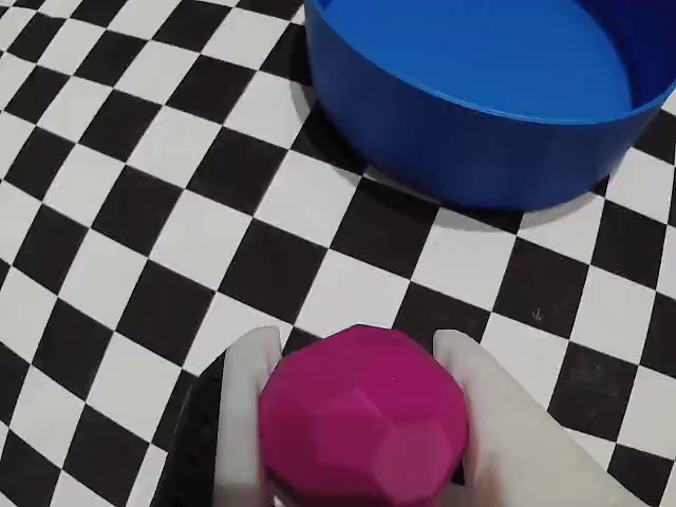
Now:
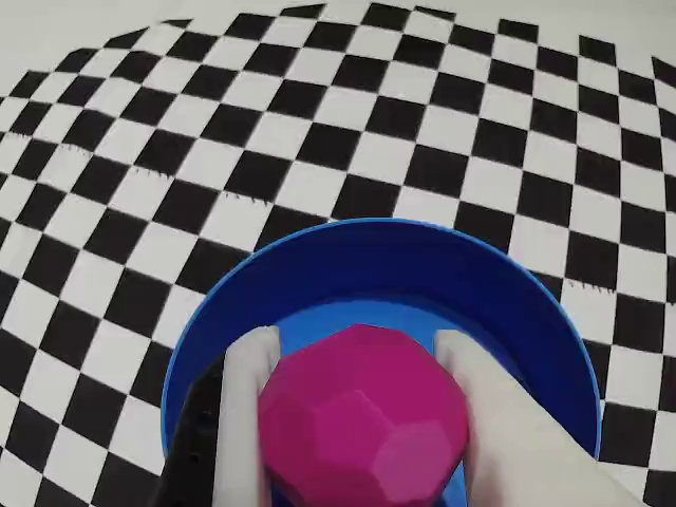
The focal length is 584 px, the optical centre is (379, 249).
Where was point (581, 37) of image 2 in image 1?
out of view
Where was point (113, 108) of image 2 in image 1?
out of view
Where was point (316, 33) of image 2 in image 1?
out of view
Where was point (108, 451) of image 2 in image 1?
[200, 55]
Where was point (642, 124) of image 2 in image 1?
out of view
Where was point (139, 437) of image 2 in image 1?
[239, 40]
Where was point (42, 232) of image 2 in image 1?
out of view
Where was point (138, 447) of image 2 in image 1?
[236, 48]
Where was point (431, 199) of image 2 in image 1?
out of view
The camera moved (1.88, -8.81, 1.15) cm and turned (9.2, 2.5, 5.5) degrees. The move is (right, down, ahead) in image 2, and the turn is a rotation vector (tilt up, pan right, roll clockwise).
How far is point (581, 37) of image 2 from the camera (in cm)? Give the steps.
Same point in image 1: out of view, so can't triangulate
Depth by eye ~ 25.3 cm
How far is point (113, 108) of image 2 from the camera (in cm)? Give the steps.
Same point in image 1: out of view, so can't triangulate
Depth by eye ~ 21.5 cm
